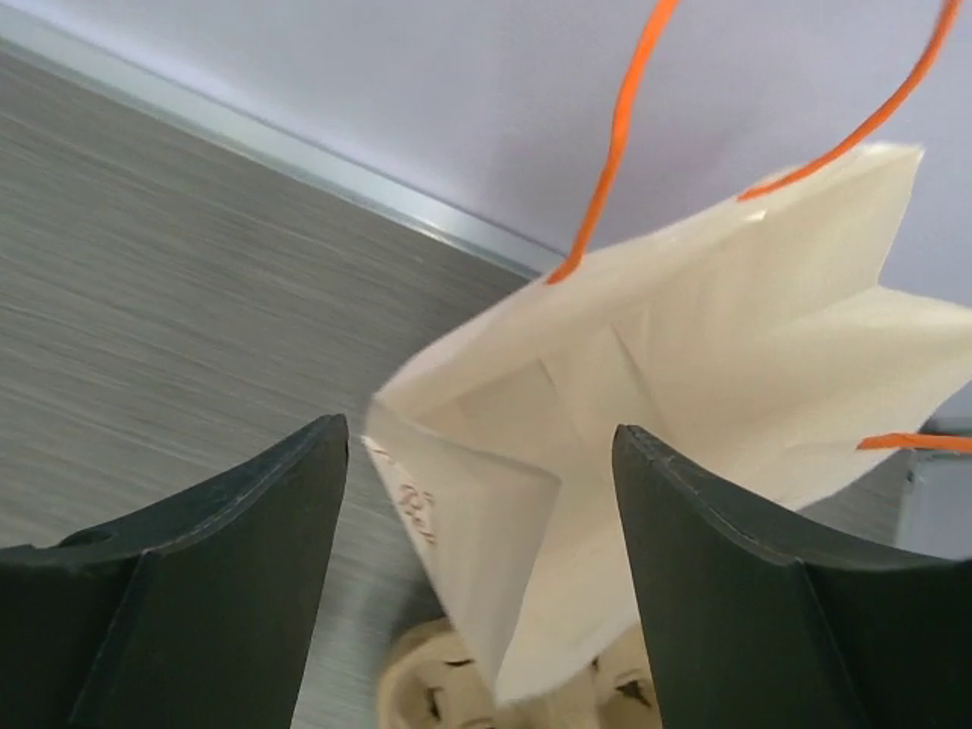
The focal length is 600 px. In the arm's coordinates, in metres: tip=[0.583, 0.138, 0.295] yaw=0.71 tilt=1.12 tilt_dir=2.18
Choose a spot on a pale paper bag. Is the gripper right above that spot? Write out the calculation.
Pale paper bag: at (740, 333)
Going straight down, the gripper lands at: (398, 480)
Offset right in the image ≈ 0.109 m
Offset up in the image ≈ 0.047 m
Image right, in the arm's axes = (cos(yaw), sin(yaw)) = (cos(0.71), sin(0.71)) = (0.758, 0.652)
Image up, in the arm's axes = (-sin(yaw), cos(yaw)) = (-0.652, 0.758)
Move = offset right · image right + offset up · image up = 0.109 · (0.758, 0.652) + 0.047 · (-0.652, 0.758) = (0.052, 0.107) m
New position = tip + move = (0.583, 0.138) + (0.052, 0.107) = (0.635, 0.245) m
Distance to move = √(0.052² + 0.107²) = 0.119 m
Lined up (within 0.02 m)? 0.119 ≥ 0.02, so no
